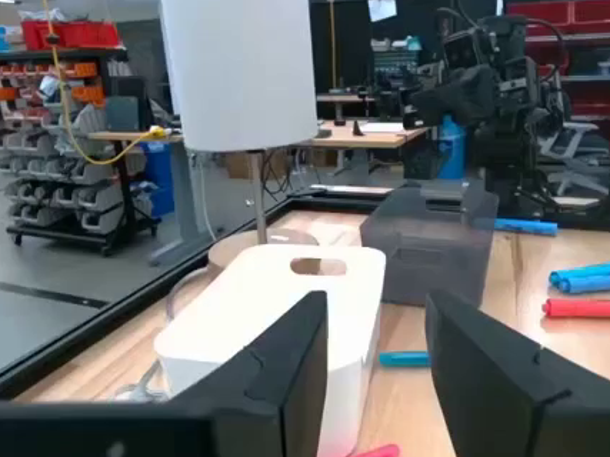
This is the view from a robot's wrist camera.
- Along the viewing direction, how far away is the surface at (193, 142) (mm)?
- The depth is 513 mm.
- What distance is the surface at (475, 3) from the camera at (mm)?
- I'd estimate 4476 mm.
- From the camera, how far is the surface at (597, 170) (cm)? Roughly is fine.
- The camera is 353 cm from the surface at (597, 170).
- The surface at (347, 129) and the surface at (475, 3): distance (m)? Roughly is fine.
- 3.12 m or so.
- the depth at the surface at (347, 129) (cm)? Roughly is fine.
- It's roughly 234 cm from the lens.
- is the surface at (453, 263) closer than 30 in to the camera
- Yes.
